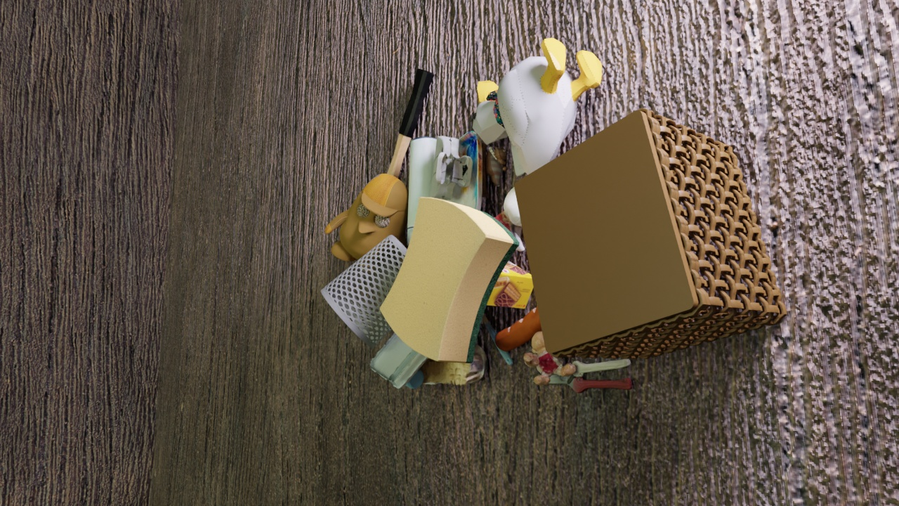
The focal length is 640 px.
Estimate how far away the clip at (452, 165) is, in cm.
125.1
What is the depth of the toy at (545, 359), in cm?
104.3
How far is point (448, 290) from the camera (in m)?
1.054
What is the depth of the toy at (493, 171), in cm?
121.3
